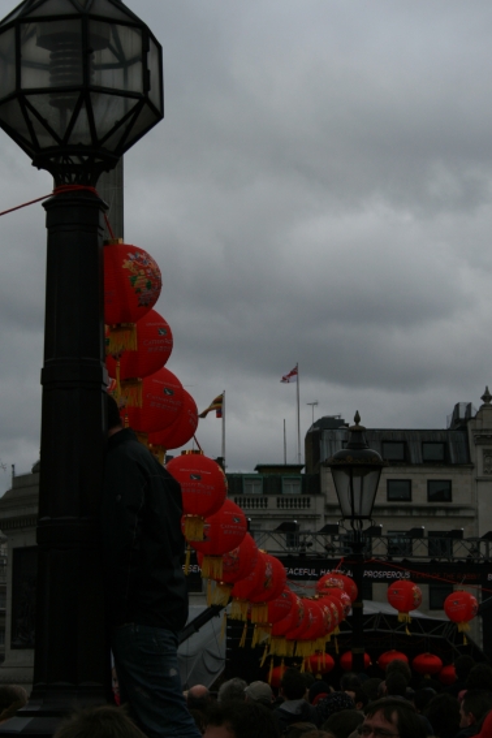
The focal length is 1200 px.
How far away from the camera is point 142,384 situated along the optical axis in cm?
999

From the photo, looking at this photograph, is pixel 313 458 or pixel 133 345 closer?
pixel 133 345

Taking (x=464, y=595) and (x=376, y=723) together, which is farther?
(x=464, y=595)

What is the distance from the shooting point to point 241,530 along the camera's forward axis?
607 inches

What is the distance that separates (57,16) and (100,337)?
1363 mm

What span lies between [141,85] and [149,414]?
5786 millimetres

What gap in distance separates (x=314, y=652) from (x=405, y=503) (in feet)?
145

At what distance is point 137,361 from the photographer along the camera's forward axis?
369 inches

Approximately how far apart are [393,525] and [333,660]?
1282 inches

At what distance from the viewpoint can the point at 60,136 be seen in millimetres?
5187

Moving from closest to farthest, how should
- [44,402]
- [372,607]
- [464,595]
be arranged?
[44,402]
[464,595]
[372,607]

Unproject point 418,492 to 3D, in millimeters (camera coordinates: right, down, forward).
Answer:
(9948, 7133, 69312)

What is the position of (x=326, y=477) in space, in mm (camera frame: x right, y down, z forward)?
(4601, 6210, 69086)

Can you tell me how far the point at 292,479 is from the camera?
7083 centimetres

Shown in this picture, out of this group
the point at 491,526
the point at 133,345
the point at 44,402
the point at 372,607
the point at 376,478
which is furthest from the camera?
the point at 491,526

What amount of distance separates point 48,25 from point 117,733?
3105mm

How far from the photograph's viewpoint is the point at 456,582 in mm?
40062

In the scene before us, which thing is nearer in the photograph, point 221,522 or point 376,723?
point 376,723

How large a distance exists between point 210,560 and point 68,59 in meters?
11.1

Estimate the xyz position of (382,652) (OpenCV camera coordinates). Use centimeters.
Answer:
(471, 983, 4155)

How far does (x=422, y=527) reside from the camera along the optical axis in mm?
64164

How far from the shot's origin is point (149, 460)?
5089 mm

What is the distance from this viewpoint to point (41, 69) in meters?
5.12
